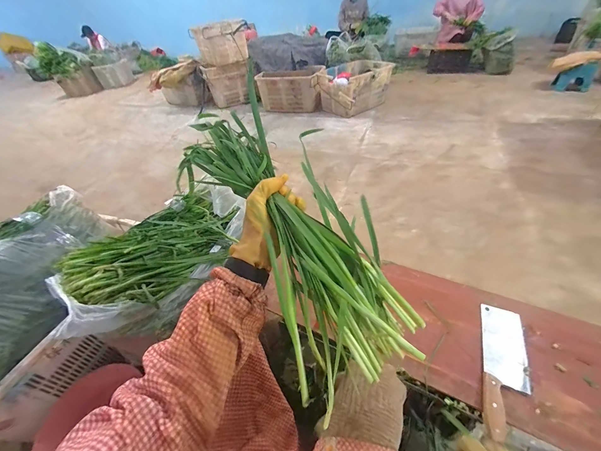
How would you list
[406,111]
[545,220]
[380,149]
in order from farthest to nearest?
1. [406,111]
2. [380,149]
3. [545,220]

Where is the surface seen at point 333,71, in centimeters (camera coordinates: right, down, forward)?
(33.2, -154.5, 253.6)

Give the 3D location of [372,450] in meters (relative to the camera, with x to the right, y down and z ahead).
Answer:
(0.109, 0.339, 0.383)

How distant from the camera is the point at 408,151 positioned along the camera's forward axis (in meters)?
1.909

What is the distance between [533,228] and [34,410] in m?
1.988

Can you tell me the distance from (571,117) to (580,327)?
225.8cm

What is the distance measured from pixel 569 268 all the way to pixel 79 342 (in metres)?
1.804

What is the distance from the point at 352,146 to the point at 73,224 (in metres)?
1.805

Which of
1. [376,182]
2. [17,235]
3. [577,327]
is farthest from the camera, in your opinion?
[376,182]

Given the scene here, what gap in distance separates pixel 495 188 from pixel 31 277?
2106 millimetres

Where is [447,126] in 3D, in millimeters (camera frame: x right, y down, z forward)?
(1257, -854, 2161)

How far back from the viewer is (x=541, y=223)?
1246 mm

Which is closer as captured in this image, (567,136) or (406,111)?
(567,136)

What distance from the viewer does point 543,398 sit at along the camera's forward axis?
1.607 feet

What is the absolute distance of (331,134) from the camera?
7.322 feet

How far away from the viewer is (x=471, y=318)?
1.981 ft

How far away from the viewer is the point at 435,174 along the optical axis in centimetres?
166.4

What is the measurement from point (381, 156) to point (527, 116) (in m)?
1.308

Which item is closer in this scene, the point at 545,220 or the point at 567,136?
the point at 545,220

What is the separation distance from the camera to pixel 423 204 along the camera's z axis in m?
1.487

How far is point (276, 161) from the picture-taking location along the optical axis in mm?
1874

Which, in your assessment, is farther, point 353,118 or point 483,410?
point 353,118

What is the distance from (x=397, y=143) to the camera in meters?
2.004
